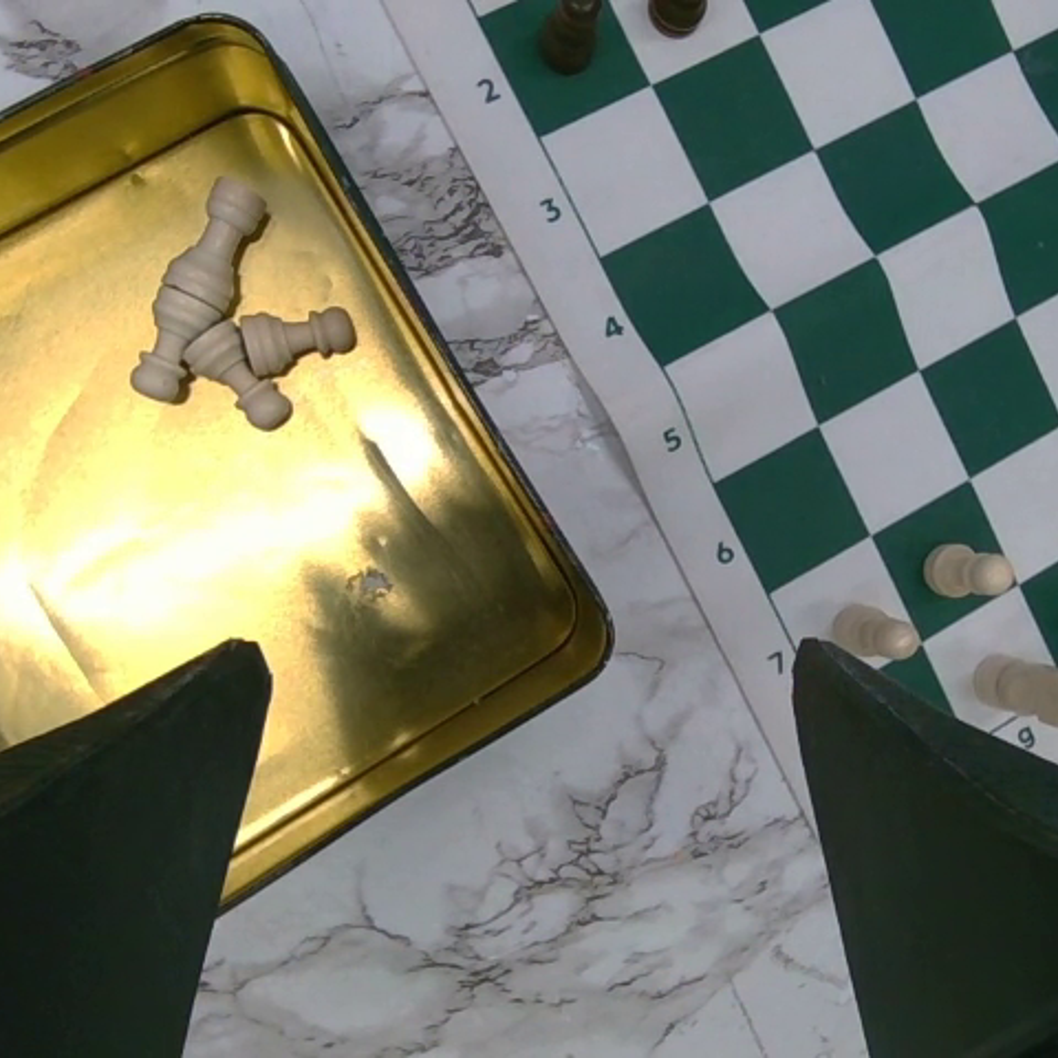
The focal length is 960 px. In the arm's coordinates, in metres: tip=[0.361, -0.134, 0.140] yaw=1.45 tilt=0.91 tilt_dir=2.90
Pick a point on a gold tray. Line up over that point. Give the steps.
Gold tray: pixel (80, 530)
Where the gripper would land: (474, 622)
Gap right in the image ≈ -0.103 m
Gap up in the image ≈ 0.025 m
Image right, in the arm's axes = (cos(yaw), sin(yaw)) = (cos(1.45), sin(1.45)) = (0.121, 0.993)
Image up, in the arm's axes = (-sin(yaw), cos(yaw)) = (-0.993, 0.121)
Move = gap right × image right + gap up × image up = -0.103 × (0.121, 0.993) + 0.025 × (-0.993, 0.121) = (-0.037, -0.099) m
New position = tip + move = (0.361, -0.134) + (-0.037, -0.099) = (0.324, -0.233) m
Distance to move = √((-0.037)² + (-0.099)²) = 0.106 m
Lined up before the move (within 0.02 m)? 0.106 ≥ 0.02, so no
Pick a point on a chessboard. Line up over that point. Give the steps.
Chessboard: pixel (970, 252)
Where the gripper would land: (474, 622)
Gap right in the image ≈ 0.151 m
Gap up in the image ≈ 0.111 m
Image right, in the arm's axes = (cos(yaw), sin(yaw)) = (cos(1.45), sin(1.45)) = (0.121, 0.993)
Image up, in the arm's axes = (-sin(yaw), cos(yaw)) = (-0.993, 0.121)
Move = gap right × image right + gap up × image up = 0.151 × (0.121, 0.993) + 0.111 × (-0.993, 0.121) = (-0.092, 0.163) m
New position = tip + move = (0.361, -0.134) + (-0.092, 0.163) = (0.269, 0.029) m
Distance to move = √((-0.092)² + 0.163²) = 0.187 m
Lined up before the move (within 0.02 m)? 0.187 ≥ 0.02, so no
